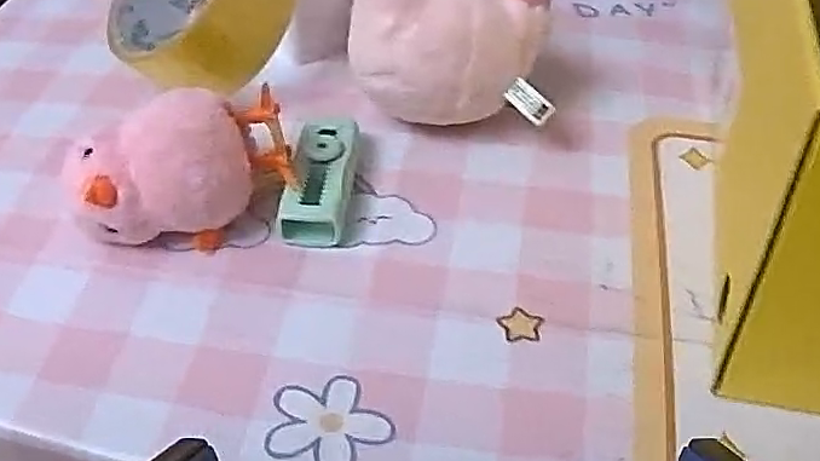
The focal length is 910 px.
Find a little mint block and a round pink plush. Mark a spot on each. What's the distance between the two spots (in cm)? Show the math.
Little mint block: at (322, 186), depth: about 33.9 cm
Round pink plush: at (446, 47), depth: about 34.9 cm
Difference in the image plane: about 7.2 cm
Depth difference = 34.9 - 33.9 = 1.0 cm
Total distance = sqrt(difference in the image plane^2 + depth difference^2) = sqrt(7.2^2 + 1.0^2) = 7.3 cm
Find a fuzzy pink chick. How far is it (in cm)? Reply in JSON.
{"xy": [168, 183], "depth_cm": 31.0}
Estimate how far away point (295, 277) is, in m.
0.33
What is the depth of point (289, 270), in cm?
32.7
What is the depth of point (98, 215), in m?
0.31
